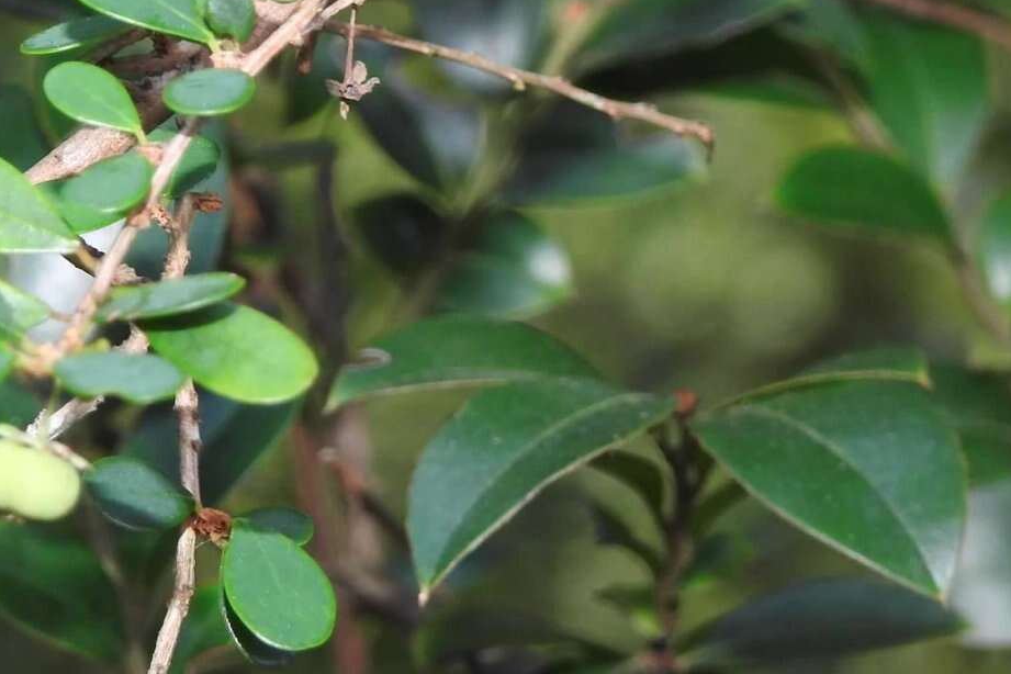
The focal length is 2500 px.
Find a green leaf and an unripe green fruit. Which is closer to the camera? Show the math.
Green leaf: pixel (853, 471), depth: about 26.1 cm
Unripe green fruit: pixel (24, 480), depth: about 18.8 cm
Comparison: 18.8 < 26.1
Closer to the camera: unripe green fruit
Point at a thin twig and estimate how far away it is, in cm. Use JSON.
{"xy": [537, 80], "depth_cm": 23.7}
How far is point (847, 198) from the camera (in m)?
0.345
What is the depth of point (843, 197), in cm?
34.5
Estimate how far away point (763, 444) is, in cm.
26.5
